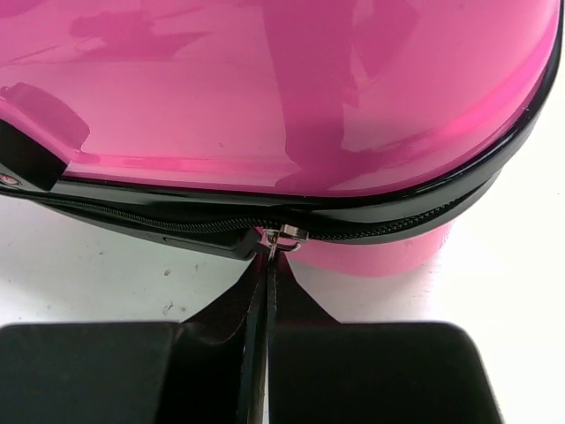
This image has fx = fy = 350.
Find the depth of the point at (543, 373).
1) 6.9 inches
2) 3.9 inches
1
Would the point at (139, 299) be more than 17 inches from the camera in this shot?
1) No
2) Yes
1
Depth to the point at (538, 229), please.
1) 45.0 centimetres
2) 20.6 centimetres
2
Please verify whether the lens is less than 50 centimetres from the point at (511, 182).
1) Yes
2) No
1
